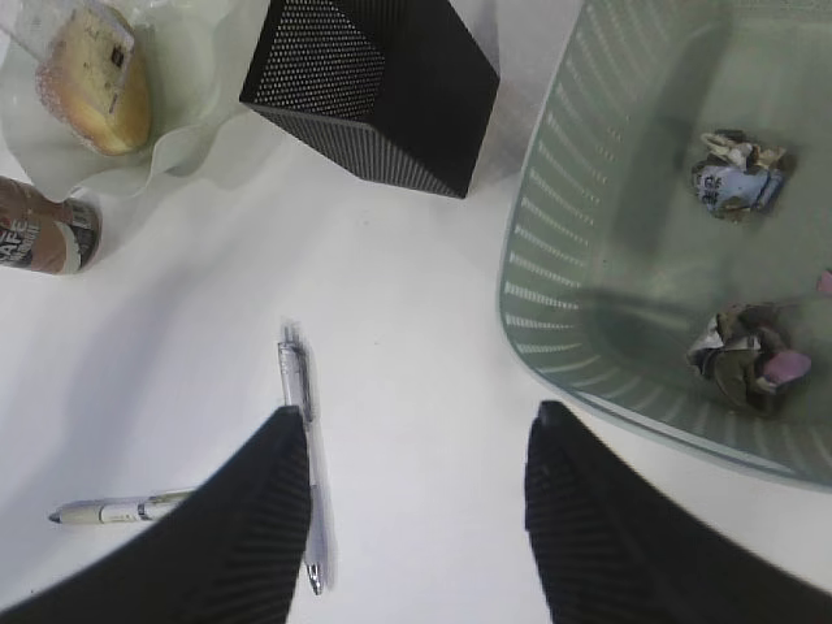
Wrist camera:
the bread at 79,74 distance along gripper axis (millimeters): 343
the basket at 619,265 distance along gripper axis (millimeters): 182
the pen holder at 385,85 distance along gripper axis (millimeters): 165
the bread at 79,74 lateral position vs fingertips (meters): left by 0.209
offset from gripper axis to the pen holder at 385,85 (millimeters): left by 7, then up by 42
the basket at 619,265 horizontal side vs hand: right
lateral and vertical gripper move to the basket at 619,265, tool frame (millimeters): right by 103, then down by 45
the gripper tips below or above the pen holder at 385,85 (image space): below
